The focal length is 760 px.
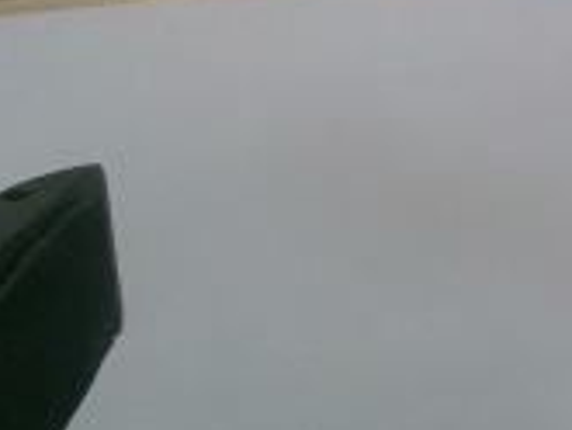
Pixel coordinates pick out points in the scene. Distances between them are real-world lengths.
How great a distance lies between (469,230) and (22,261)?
0.618ft

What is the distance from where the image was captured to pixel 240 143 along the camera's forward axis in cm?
29.5

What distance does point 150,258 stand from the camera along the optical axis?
0.242 meters

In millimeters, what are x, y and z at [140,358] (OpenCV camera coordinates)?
(-37, 37, 209)

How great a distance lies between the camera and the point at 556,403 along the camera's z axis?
7.38 inches

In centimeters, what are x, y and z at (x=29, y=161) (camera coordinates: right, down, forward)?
(-9.2, -2.0, 28.9)

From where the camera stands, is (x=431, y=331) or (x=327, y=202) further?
(x=327, y=202)

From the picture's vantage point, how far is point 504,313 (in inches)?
8.40

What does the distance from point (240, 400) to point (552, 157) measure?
154mm

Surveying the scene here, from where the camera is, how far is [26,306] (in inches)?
3.05

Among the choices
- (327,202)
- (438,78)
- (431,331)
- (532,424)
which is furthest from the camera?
(438,78)

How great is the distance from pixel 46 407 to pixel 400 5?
36.2 cm

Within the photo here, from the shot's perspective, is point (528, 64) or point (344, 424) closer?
point (344, 424)

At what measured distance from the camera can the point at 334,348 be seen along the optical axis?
0.680 feet

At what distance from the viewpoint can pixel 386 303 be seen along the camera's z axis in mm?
220

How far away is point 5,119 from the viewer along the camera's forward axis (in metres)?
0.315

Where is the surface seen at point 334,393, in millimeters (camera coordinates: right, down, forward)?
(13, 45, 195)

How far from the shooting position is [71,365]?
0.285ft

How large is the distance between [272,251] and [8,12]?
12.35 inches

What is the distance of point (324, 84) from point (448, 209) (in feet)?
0.337

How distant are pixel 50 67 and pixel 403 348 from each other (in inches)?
8.91

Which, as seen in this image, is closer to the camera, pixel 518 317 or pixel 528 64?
pixel 518 317

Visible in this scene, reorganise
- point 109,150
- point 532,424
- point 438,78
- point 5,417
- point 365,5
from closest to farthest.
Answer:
point 5,417 → point 532,424 → point 109,150 → point 438,78 → point 365,5
